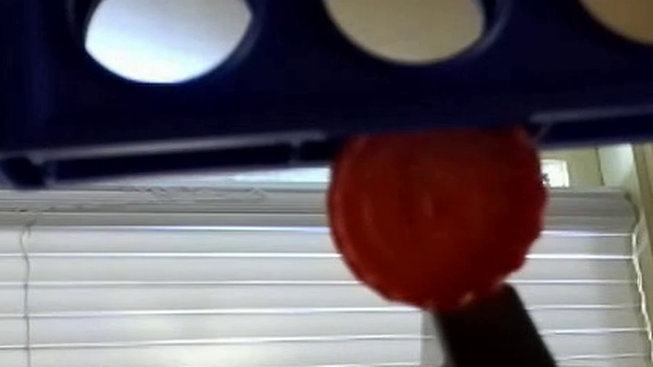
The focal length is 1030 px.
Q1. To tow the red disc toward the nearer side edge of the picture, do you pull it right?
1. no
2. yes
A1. 2.

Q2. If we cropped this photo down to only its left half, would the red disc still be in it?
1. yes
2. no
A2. 2.

